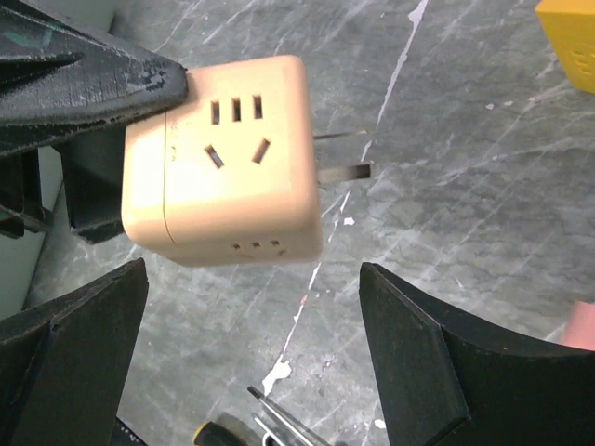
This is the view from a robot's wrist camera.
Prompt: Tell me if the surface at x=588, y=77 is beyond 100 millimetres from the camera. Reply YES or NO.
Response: YES

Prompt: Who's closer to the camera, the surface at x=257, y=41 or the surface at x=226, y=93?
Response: the surface at x=226, y=93

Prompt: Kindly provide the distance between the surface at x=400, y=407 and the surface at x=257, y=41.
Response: 336 millimetres

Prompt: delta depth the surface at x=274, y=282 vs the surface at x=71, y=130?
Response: 212 millimetres

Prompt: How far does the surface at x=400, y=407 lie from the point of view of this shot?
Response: 107 millimetres

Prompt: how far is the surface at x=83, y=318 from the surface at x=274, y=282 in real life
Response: 232 millimetres

